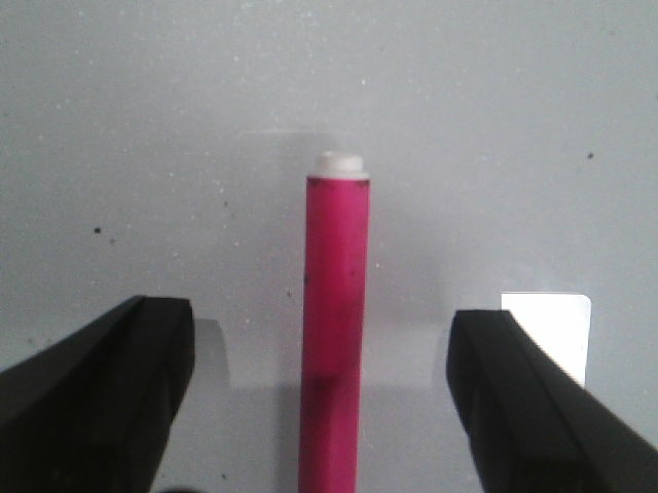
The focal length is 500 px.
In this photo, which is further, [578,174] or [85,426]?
[578,174]

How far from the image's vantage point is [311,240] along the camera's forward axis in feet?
0.42

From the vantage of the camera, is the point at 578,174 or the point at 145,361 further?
the point at 578,174

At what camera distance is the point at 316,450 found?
136mm

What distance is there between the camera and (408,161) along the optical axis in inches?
5.31

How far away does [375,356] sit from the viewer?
141 mm

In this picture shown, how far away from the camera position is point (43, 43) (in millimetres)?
131

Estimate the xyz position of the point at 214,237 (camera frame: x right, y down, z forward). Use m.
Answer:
(-0.031, 0.004, 0.137)

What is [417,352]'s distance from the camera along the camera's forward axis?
0.463ft

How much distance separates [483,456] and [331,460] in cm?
5.9

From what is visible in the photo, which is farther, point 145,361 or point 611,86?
point 611,86

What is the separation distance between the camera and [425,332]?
0.14 meters

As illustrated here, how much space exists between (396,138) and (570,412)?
7.9 cm

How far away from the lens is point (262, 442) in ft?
0.47

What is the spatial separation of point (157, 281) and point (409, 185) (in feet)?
0.24

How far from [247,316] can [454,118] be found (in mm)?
78

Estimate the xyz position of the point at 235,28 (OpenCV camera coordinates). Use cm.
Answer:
(-2.4, -5.0, 13.0)

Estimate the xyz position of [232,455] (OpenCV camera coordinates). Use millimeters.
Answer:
(-27, 66, 144)

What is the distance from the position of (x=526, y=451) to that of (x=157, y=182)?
0.11 meters

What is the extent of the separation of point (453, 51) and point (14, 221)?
12.4 cm

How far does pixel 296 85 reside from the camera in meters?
0.13
